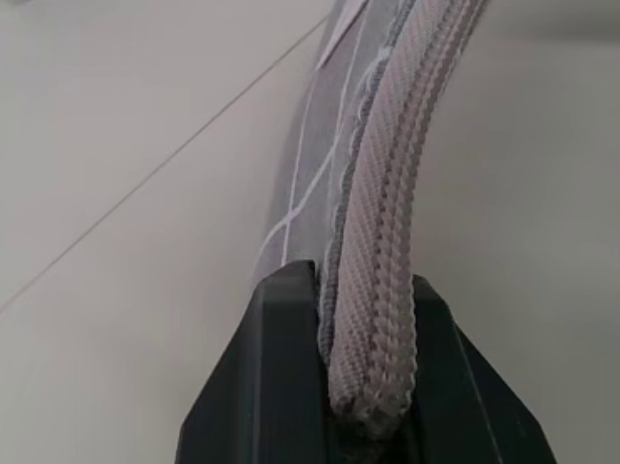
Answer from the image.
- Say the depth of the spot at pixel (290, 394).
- 0.063 m.
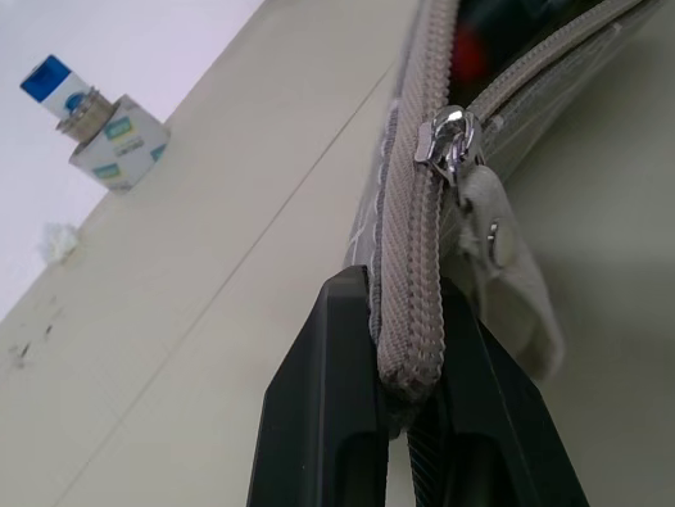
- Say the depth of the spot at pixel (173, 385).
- 0.271 m.
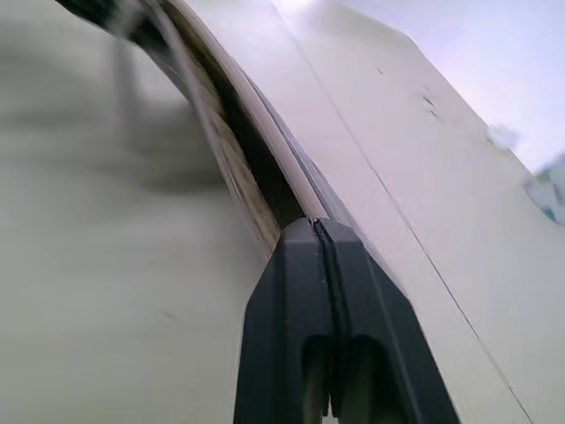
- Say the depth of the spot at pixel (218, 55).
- 0.140 m.
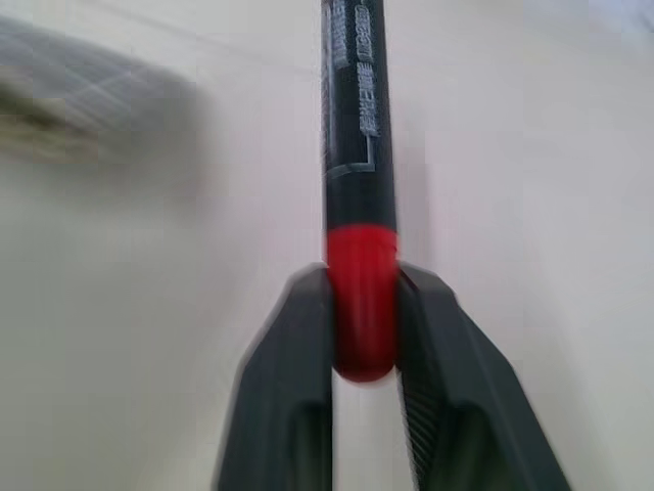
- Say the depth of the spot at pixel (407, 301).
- 0.079 m.
